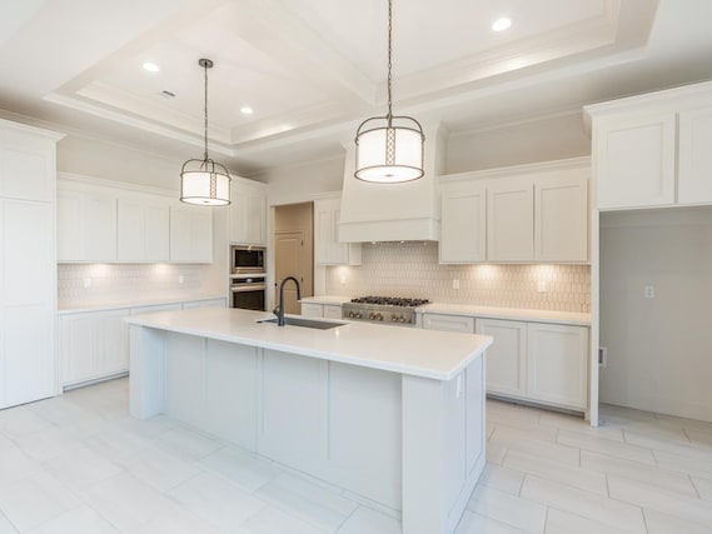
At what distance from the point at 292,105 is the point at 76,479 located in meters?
3.97

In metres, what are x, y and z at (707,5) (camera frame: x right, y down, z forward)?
(2.04, -1.52, 2.33)

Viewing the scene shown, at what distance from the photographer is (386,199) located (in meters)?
4.48

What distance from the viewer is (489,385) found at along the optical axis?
3.90 metres

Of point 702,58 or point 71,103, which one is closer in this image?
point 702,58

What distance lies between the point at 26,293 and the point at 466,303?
15.1 ft

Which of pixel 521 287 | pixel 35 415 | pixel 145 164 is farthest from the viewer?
pixel 145 164

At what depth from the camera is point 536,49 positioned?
3.24 m

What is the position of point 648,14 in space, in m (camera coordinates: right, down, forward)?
(1.90, -1.64, 2.58)

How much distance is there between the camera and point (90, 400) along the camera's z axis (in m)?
3.69

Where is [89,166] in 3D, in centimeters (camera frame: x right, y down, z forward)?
(-326, -122, 454)

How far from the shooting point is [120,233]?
178 inches

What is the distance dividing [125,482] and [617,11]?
4.44 m

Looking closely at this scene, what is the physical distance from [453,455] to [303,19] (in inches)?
121

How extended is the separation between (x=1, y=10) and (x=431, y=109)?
10.7ft

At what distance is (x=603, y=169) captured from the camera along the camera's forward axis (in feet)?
10.4

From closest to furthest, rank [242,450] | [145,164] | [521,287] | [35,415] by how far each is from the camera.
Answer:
1. [242,450]
2. [35,415]
3. [521,287]
4. [145,164]

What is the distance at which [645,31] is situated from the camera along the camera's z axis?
2768 mm

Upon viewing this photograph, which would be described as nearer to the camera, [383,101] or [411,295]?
[383,101]

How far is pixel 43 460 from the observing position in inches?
101

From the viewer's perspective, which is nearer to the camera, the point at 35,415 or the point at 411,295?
the point at 35,415

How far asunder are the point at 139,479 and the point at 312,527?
1.21m

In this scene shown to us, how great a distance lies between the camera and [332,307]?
4.92m
